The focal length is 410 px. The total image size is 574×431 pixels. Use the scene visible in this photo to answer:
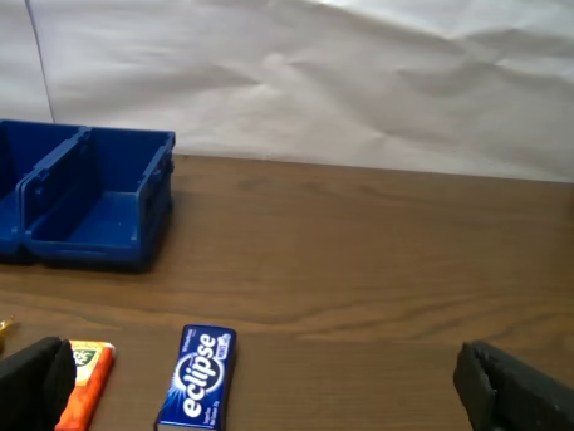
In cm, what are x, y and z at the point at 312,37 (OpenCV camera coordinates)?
(3.2, -23.1, 53.3)

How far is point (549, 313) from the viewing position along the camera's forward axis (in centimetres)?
38.1

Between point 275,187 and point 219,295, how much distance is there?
0.214m

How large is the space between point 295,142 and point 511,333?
14.68 inches

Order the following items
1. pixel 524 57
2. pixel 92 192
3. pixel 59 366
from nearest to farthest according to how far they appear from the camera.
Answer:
pixel 59 366 < pixel 92 192 < pixel 524 57

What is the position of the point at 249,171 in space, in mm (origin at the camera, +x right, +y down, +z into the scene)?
(-53, -61, 568)

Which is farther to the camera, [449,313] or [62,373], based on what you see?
[449,313]

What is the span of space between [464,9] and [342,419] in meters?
0.501

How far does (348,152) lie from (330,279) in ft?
0.921

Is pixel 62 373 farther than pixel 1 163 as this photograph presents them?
No

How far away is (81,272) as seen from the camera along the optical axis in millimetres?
356

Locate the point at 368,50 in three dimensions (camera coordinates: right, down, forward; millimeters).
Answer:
(106, -216, 543)

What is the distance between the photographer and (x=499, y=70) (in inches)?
22.09

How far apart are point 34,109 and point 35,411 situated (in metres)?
0.616

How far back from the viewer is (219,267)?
0.386 m

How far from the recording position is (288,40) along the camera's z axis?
53.5cm

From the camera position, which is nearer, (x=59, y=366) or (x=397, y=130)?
(x=59, y=366)

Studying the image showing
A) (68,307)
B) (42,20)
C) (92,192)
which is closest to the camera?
(68,307)

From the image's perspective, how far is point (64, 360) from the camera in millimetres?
82

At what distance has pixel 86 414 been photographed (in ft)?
0.767

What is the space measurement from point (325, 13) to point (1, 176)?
0.428 meters

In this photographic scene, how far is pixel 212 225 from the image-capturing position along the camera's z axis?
44.3cm

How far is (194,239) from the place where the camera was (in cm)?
41.9
